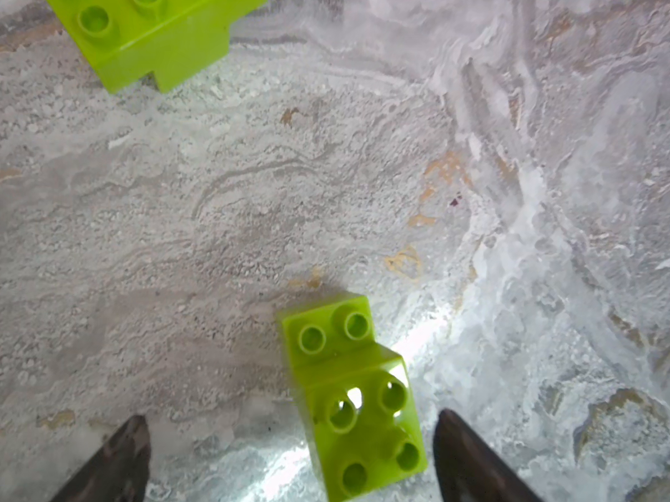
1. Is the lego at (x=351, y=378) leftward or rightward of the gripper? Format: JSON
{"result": "right"}
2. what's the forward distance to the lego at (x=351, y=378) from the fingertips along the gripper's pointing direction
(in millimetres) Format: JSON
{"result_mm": 18}
